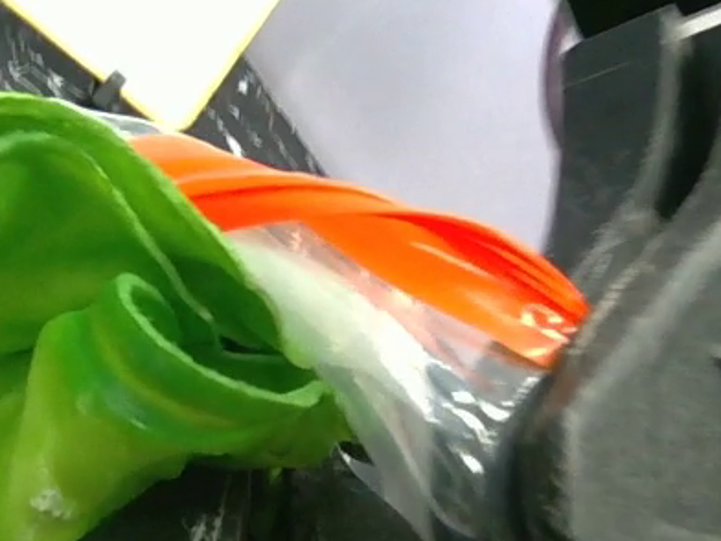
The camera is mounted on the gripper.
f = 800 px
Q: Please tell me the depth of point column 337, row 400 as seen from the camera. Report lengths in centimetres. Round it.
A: I'd estimate 8 cm.
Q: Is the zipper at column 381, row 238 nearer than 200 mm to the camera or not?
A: yes
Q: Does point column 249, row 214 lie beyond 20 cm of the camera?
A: no
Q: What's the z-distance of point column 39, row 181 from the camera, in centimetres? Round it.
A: About 8 cm from the camera.
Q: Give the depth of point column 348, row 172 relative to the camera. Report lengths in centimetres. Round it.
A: Estimated at 83 cm.
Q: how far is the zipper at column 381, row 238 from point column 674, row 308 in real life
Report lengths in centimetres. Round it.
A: That's roughly 3 cm.
